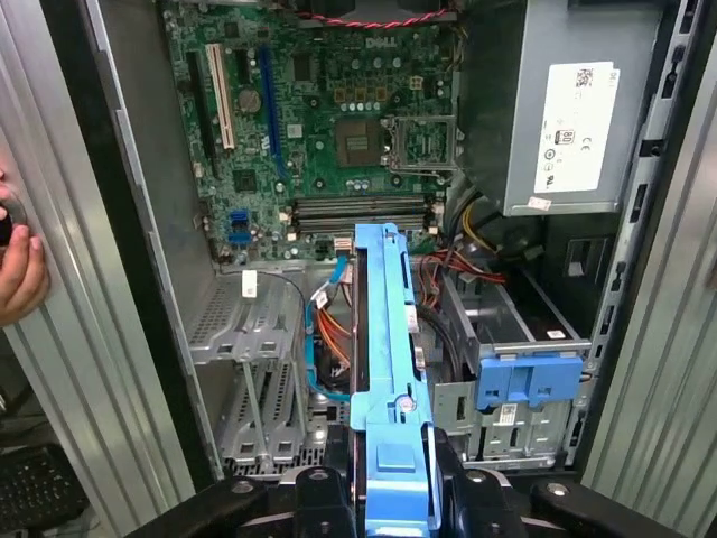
In this image, the depth of the spot at pixel (642, 103) is roughly 10.5 inches.
The additional distance from the camera to the spot at pixel (201, 250), beyond the spot at pixel (518, 96), is 6.8 inches.
Depth-wise, of the spot at pixel (402, 124) and the spot at pixel (540, 232), the nearer is the spot at pixel (402, 124).
